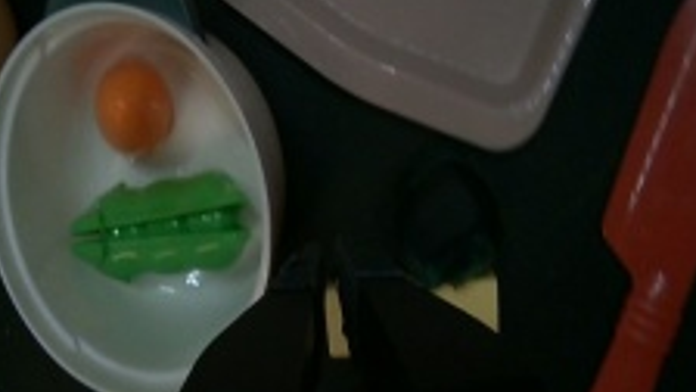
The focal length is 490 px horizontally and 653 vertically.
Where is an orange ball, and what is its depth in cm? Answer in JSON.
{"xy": [132, 104], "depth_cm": 21.1}
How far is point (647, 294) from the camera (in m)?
0.201
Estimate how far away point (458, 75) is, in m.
0.201
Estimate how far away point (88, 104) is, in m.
0.222
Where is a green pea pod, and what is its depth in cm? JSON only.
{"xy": [169, 225], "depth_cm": 21.4}
